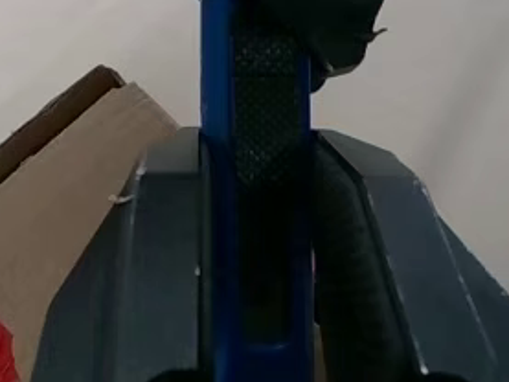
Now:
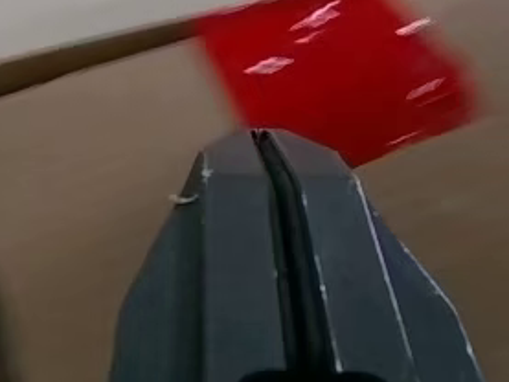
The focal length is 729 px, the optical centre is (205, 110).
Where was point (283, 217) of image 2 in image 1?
on the gripper
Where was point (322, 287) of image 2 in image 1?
on the gripper
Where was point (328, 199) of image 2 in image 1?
on the gripper
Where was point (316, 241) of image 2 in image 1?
on the gripper
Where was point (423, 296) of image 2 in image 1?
on the gripper
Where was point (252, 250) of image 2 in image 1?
on the gripper
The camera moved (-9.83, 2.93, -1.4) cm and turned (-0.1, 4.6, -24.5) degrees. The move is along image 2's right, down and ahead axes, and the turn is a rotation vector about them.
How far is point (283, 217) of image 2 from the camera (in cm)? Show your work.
Match in image 1: it moves with the camera, so can't triangulate
Depth by eye ≈ 7.2 cm
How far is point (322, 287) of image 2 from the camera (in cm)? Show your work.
Match in image 1: it moves with the camera, so can't triangulate
Depth by eye ≈ 6.2 cm
